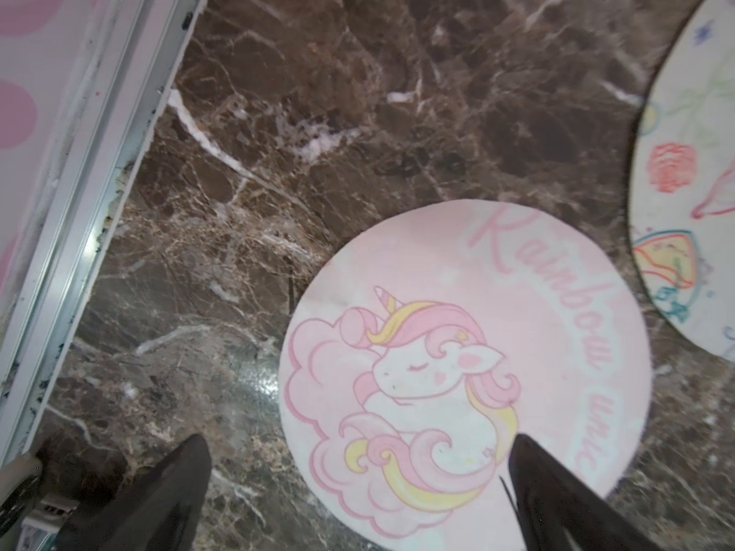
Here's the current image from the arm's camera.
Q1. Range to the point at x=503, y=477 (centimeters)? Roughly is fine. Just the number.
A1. 16

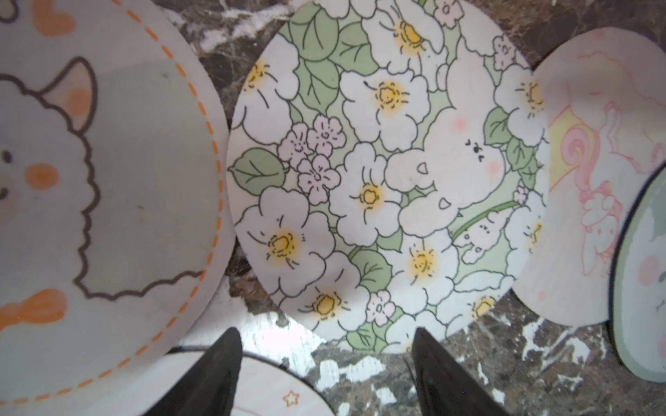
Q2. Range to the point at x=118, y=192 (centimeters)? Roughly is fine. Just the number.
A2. 10

